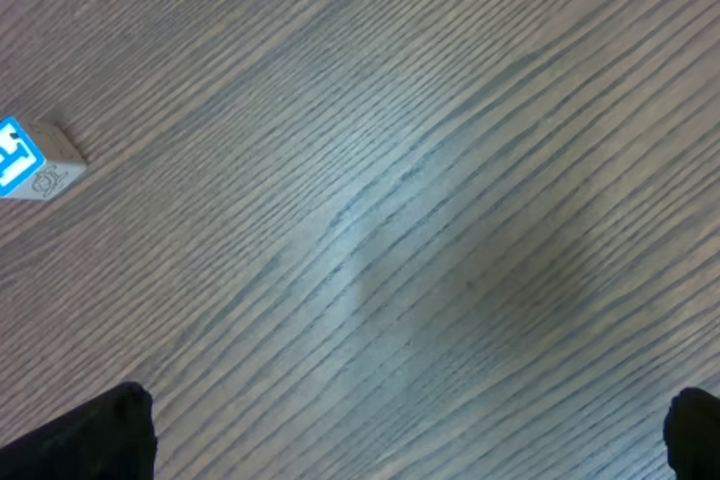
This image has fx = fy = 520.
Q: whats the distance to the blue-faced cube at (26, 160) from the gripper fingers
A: 255 millimetres
